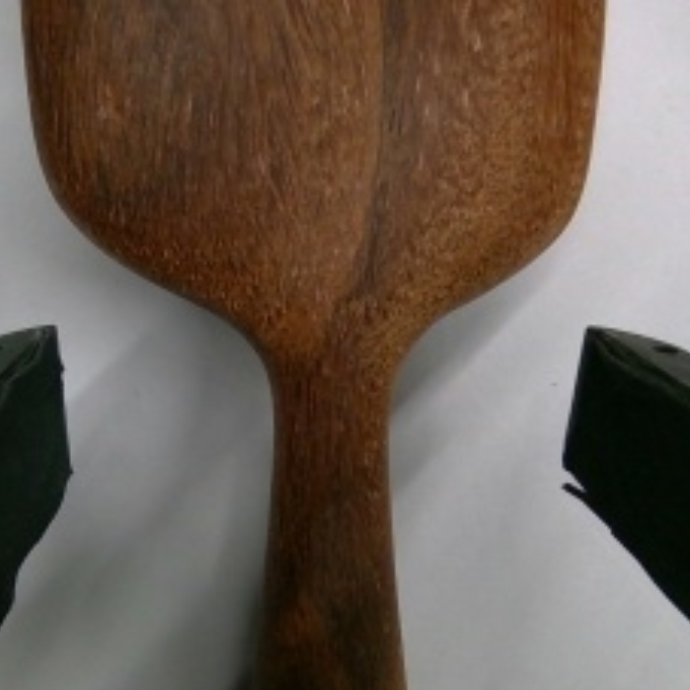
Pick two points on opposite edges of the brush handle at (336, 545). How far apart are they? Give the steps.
Real size ≈ 1.8 cm
Edges: (269, 545), (390, 545)
Apparent size = 390 − 269 = 121 px
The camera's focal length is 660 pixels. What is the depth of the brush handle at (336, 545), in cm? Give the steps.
Distance = focal length × real size / apparent size = 660 × 1.8 / 121 = 9.8 cm
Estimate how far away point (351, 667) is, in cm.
9.6
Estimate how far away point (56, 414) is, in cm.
9.2
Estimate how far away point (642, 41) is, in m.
0.139
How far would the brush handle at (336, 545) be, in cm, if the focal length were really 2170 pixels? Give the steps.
Distance = focal length × real size / apparent size = 2170 × 1.8 / 121 = 32.3 cm
